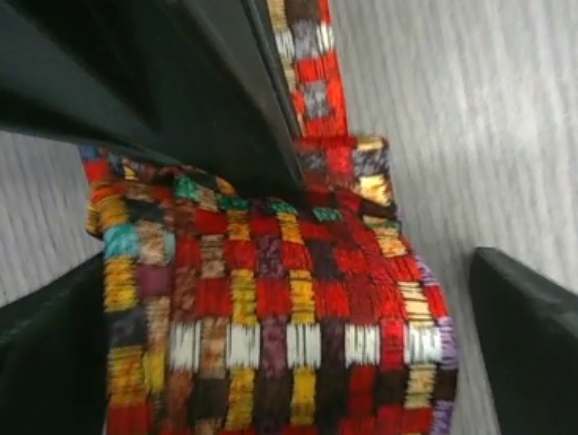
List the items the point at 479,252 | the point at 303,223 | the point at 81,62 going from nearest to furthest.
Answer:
1. the point at 81,62
2. the point at 303,223
3. the point at 479,252

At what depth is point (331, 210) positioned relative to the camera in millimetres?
133

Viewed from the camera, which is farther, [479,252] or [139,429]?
[479,252]

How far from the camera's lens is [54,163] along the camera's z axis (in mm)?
160

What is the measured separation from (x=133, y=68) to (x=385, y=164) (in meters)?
0.063

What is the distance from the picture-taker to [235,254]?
0.111 m

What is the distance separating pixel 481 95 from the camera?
148 millimetres

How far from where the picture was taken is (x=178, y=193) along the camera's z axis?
0.123 meters

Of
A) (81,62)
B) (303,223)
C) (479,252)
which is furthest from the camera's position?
(479,252)

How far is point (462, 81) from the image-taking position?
0.148 meters

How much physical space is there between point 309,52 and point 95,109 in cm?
5.6

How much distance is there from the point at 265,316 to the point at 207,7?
0.049 meters

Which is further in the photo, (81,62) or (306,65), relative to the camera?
(306,65)

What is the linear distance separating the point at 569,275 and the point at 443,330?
61 mm

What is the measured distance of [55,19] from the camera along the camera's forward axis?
8.8 cm

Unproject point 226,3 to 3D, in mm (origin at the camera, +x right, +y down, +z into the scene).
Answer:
(-10, -33, 95)

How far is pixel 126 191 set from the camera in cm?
11.9

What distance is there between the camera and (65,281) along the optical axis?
0.398 feet

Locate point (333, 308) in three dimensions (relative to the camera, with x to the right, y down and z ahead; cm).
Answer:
(0.8, 1.5, 10.7)

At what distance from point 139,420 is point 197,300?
0.065 feet

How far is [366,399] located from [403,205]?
0.198 feet

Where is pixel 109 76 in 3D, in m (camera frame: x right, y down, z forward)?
(-0.029, -0.023, 0.102)
